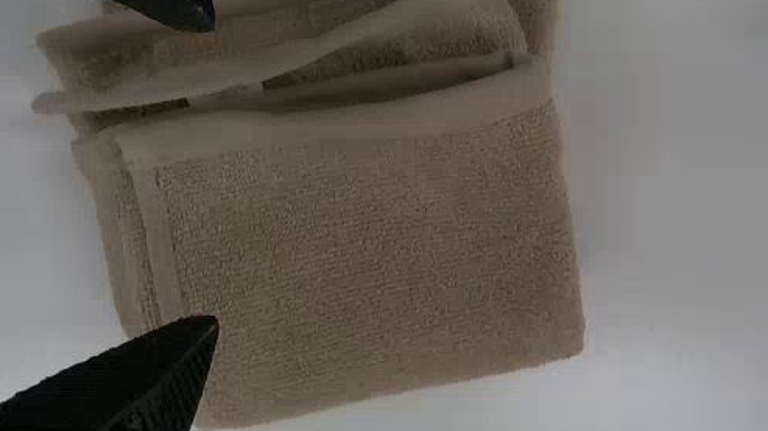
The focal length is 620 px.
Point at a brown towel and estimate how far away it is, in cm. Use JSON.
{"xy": [326, 175], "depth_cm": 23.7}
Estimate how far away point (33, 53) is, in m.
0.228
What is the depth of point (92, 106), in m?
0.226
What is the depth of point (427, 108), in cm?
23.3
